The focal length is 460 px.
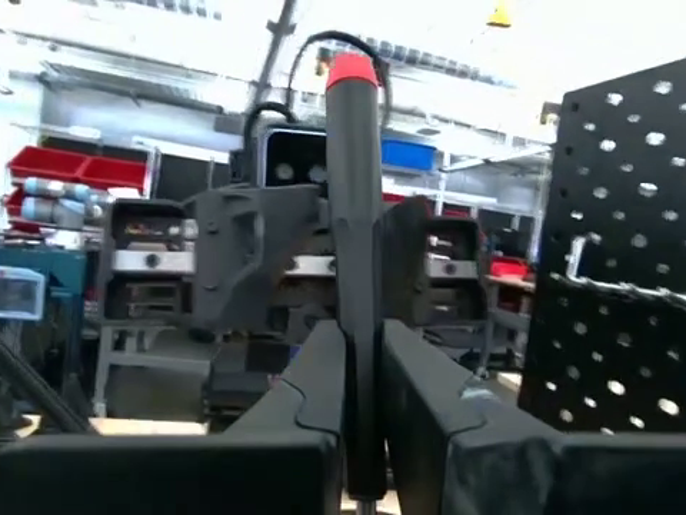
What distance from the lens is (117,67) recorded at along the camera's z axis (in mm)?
3907

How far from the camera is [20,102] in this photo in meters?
3.97

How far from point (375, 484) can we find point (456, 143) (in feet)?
15.10

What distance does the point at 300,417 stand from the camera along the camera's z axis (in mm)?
62

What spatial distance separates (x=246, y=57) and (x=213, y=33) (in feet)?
1.00

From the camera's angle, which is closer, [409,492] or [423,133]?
[409,492]

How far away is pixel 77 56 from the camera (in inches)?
152.84

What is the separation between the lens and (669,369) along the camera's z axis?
0.728ft

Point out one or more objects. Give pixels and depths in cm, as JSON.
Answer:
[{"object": "slim screwdriver", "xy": [350, 200], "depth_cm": 10.6}]

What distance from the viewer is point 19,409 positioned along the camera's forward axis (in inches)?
23.82

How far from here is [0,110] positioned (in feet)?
12.88

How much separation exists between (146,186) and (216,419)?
3.33 metres

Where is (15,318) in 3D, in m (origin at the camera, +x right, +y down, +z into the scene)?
(-1.575, 0.292, 2.096)

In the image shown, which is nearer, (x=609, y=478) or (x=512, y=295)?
(x=609, y=478)

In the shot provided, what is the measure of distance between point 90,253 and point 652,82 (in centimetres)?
245.6

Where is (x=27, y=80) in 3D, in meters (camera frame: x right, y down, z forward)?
(-2.864, -1.603, 3.977)

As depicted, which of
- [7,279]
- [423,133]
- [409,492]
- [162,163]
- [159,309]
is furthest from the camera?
[423,133]

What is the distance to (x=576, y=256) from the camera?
0.26 metres
